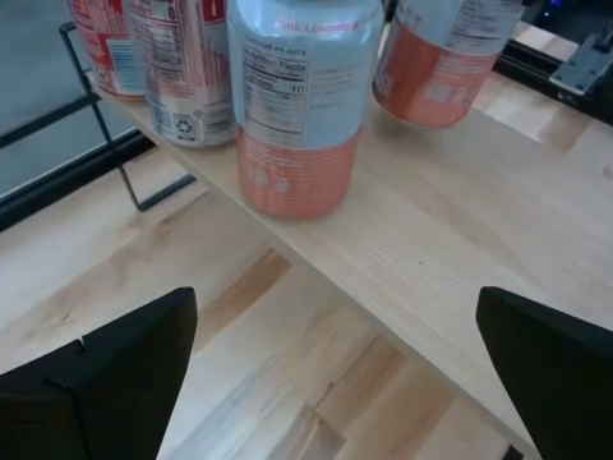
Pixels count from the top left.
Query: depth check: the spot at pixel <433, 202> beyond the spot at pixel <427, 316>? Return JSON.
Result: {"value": true}
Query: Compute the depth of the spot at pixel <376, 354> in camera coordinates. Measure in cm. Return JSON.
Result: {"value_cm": 33.7}
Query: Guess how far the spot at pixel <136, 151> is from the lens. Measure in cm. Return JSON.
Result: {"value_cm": 44.1}
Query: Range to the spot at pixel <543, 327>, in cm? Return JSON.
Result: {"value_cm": 8.2}
